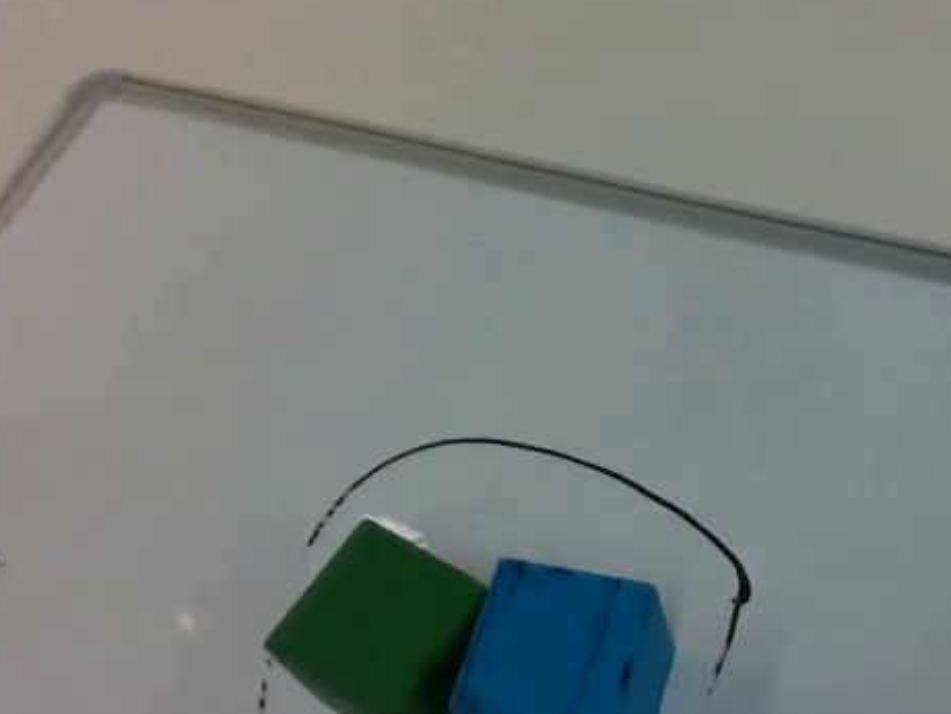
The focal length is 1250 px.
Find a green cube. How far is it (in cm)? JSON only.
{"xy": [374, 636], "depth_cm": 36.3}
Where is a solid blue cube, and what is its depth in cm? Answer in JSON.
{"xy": [572, 651], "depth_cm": 35.1}
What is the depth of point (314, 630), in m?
0.368
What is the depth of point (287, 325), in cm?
48.8
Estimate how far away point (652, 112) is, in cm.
51.2
